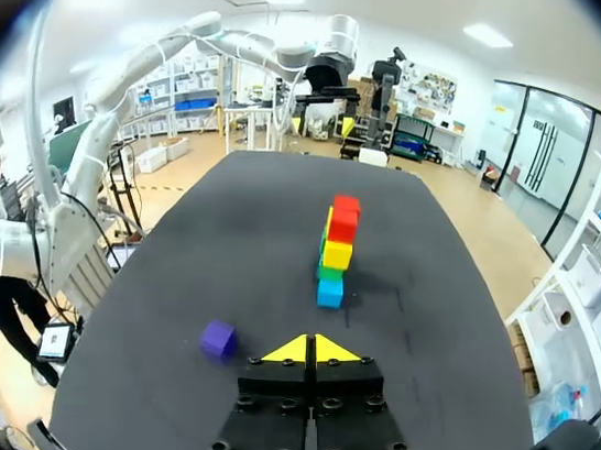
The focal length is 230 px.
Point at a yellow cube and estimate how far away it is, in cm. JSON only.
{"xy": [338, 254], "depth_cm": 27.3}
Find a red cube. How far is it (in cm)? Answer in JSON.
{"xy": [346, 221], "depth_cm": 25.7}
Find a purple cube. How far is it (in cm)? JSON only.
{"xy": [218, 342], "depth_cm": 21.5}
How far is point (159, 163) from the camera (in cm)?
228.7
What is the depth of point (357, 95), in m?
0.383
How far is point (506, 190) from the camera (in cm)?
327.8
